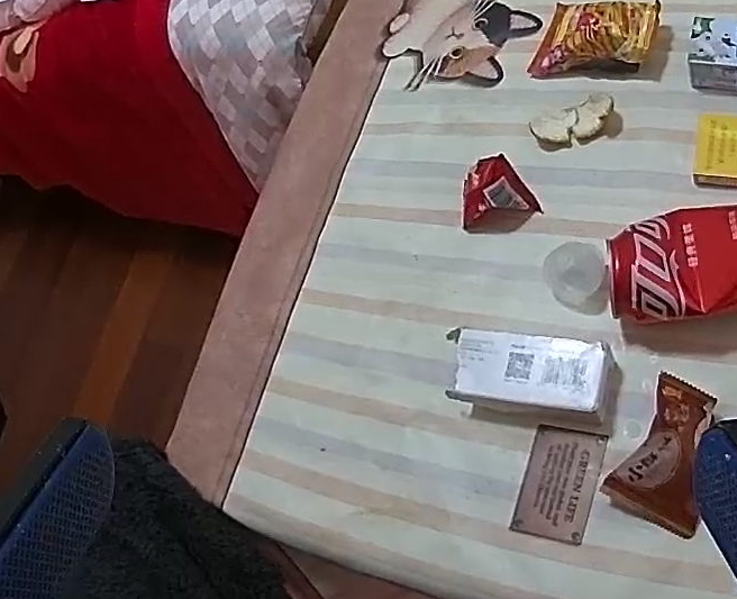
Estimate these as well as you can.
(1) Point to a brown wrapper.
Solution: (657, 452)
